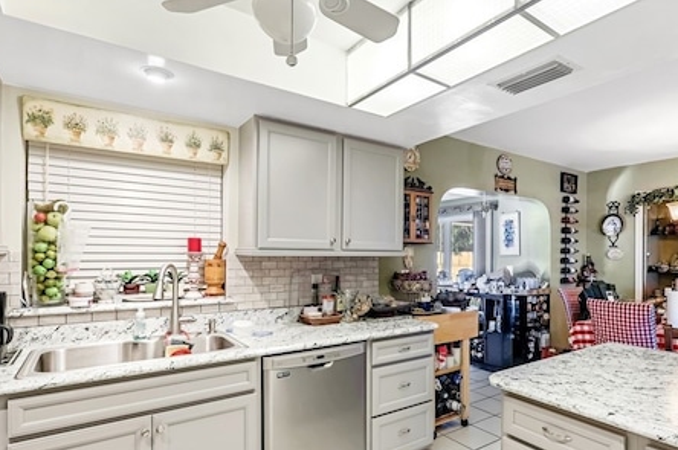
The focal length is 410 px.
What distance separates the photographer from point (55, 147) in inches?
101

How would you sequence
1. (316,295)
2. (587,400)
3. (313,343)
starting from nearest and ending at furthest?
(587,400) < (313,343) < (316,295)

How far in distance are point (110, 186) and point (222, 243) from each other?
70 centimetres

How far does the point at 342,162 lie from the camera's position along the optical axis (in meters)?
2.95

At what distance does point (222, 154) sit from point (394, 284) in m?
1.71

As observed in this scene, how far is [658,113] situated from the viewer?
3162 mm

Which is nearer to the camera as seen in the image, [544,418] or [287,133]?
[544,418]

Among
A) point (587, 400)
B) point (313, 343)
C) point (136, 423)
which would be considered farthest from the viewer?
point (313, 343)

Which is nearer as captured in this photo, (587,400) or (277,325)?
(587,400)

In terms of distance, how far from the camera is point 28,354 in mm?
2124

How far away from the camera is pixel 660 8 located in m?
1.36

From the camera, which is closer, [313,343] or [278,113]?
[313,343]

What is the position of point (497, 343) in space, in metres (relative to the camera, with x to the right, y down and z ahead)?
(1.92, 1.44, 4.62)

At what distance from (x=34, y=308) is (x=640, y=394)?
282 cm

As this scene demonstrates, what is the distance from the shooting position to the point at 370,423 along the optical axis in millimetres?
2421

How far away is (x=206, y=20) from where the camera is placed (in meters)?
2.11

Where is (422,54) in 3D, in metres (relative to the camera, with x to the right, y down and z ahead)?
(0.42, -0.82, 1.99)

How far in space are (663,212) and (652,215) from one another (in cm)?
12

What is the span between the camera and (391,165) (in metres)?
3.18

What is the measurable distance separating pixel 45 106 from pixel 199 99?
0.77m

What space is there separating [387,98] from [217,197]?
4.44ft

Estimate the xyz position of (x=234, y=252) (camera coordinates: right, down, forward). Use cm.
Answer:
(-69, 20, 290)

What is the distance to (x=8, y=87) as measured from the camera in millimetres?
2437
